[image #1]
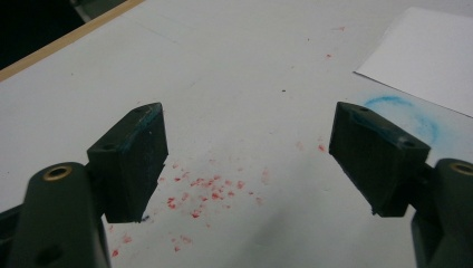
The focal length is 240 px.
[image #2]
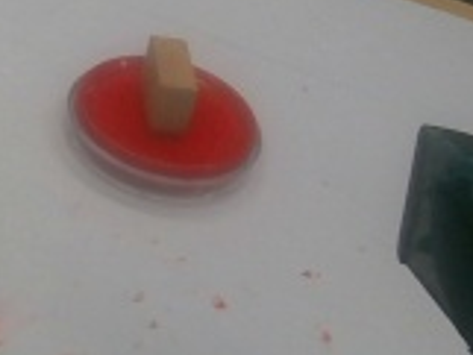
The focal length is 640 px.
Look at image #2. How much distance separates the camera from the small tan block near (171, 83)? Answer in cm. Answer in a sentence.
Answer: In camera coordinates, the small tan block near (171, 83) has a depth of 23.0 centimetres.
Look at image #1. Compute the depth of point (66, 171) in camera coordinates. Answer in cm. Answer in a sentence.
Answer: The estimated depth of point (66, 171) from the camera is 7.3 centimetres.
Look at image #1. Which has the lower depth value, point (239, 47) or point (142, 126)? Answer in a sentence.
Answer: Between point (239, 47) and point (142, 126), the one closer to the camera is point (142, 126).
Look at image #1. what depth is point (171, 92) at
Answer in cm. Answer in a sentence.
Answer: The image puts point (171, 92) at a depth of 22.7 centimetres.
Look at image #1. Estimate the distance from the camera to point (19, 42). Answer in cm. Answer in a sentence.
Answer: Measured from the camera, point (19, 42) is 125.7 centimetres away.
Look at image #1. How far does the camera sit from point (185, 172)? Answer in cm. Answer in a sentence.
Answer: The estimated depth of point (185, 172) from the camera is 17.1 centimetres.
